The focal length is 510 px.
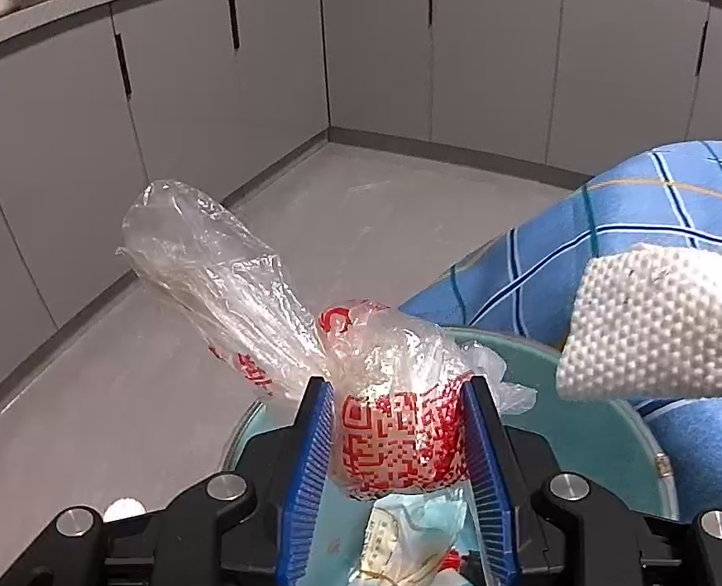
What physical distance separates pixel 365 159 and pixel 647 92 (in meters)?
0.995

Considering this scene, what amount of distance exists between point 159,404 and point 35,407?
0.328m

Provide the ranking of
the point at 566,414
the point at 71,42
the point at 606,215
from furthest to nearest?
the point at 71,42, the point at 606,215, the point at 566,414

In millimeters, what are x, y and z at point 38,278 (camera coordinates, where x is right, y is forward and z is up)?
(-727, 984, 24)

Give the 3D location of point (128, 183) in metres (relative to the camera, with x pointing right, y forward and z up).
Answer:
(-0.574, 1.144, 0.262)

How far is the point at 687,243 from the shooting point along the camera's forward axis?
31.8 cm

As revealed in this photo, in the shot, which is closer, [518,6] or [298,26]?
[518,6]

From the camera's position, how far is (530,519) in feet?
0.240

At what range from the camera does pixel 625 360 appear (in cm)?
14.6

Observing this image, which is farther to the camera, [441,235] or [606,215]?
[441,235]

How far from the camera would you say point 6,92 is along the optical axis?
76.2 cm

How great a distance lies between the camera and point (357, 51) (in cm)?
161.6

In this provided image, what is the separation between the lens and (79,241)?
106.5 cm

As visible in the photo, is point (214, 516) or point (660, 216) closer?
point (214, 516)

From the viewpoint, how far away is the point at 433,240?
1.417 metres

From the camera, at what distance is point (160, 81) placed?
3.653 feet

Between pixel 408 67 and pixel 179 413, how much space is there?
1.264m

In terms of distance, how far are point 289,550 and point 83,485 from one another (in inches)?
40.00

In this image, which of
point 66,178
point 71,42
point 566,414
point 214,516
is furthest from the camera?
point 66,178

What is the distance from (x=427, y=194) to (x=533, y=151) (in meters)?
0.378

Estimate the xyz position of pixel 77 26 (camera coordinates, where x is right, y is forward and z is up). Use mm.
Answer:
(-609, 846, 545)

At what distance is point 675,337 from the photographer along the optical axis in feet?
0.436

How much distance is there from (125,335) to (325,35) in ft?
3.931
